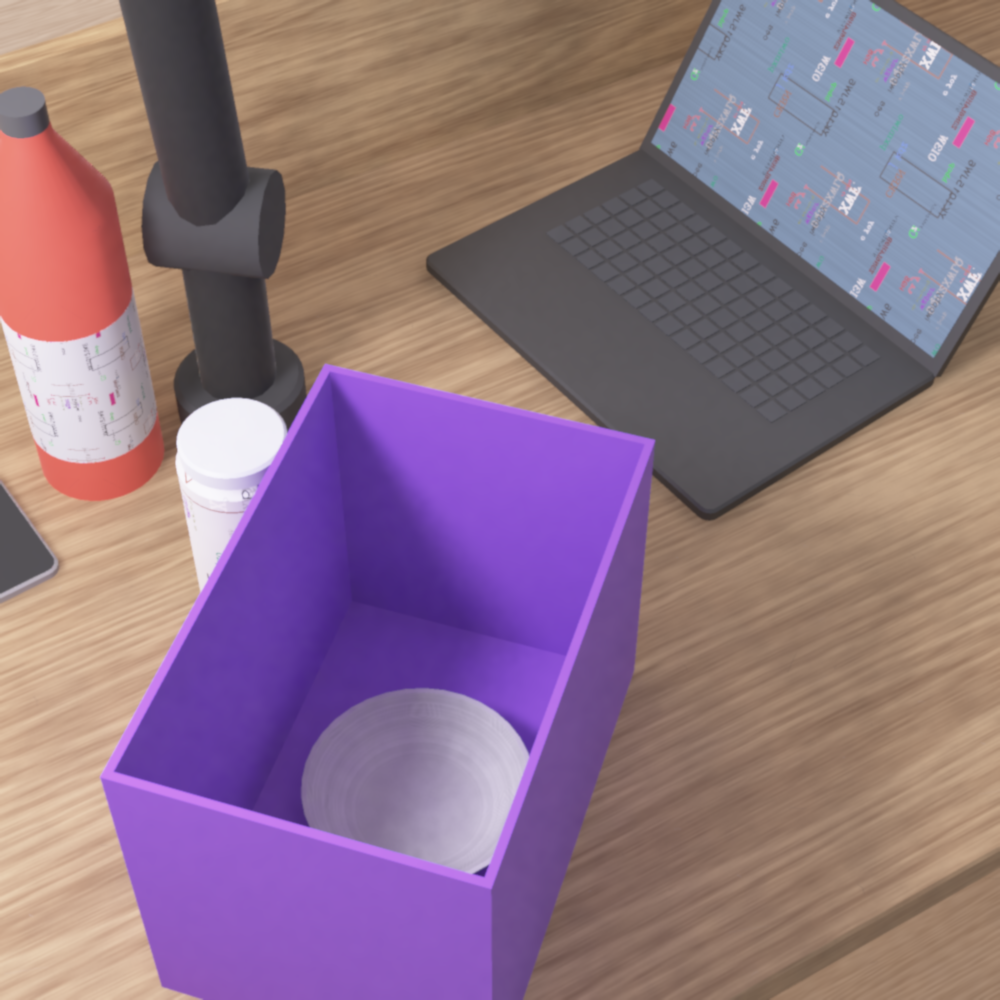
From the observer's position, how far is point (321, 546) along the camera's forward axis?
115.8cm

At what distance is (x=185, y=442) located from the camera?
1.15 meters

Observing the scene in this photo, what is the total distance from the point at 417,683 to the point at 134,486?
267 mm

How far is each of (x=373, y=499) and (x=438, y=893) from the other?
341 mm

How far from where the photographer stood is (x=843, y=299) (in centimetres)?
143.5

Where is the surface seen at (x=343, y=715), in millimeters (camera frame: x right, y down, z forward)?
(-97, 133, 1156)

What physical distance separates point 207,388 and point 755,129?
0.49 meters

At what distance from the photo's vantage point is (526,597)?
1192 millimetres

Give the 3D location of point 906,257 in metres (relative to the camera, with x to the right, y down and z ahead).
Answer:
(0.304, -0.181, 1.395)

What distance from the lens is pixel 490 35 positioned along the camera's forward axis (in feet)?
5.02

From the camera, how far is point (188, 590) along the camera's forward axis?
126.5 cm

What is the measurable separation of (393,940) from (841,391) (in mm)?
611

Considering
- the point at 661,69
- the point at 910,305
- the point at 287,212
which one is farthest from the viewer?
the point at 661,69

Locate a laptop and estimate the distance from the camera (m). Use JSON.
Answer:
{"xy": [762, 245], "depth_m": 1.480}

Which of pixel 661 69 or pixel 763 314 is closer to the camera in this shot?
pixel 763 314

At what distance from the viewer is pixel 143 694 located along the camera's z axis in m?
1.21

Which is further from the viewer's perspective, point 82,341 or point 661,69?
point 661,69

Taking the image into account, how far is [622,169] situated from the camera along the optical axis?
1.54 meters
